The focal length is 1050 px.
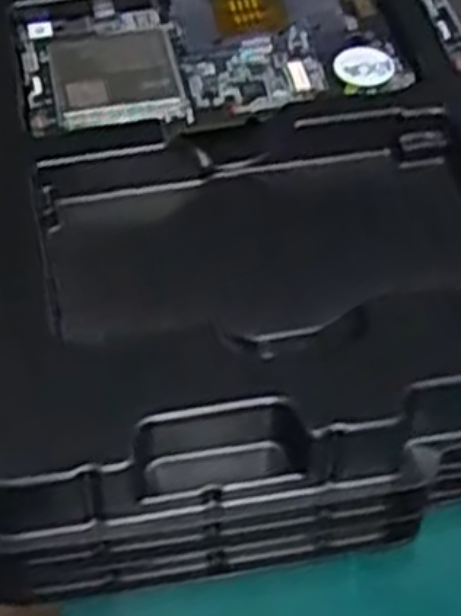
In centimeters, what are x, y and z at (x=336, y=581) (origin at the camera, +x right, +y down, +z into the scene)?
(2.9, 7.4, 28.5)

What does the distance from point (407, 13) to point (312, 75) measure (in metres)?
0.047

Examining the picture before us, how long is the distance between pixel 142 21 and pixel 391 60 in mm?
89

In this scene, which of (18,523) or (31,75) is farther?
(31,75)

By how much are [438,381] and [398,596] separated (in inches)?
2.37

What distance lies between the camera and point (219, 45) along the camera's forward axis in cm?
36.5

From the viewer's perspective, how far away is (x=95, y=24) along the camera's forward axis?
379mm

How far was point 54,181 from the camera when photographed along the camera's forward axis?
0.324m

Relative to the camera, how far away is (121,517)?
0.856 feet

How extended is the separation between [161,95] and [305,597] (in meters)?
0.167

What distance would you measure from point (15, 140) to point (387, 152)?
11.8cm

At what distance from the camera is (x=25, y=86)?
354 mm

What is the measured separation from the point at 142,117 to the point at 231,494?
0.137 m

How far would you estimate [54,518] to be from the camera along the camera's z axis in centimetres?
25.6

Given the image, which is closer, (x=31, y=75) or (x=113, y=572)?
(x=113, y=572)

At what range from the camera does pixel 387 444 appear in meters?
0.268

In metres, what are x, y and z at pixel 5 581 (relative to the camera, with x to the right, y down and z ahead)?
(-0.060, 0.073, 0.274)

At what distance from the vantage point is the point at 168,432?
26.3 centimetres

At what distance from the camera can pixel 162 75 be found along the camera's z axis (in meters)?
0.354

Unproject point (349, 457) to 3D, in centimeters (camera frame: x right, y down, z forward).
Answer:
(3.0, 3.8, 26.7)
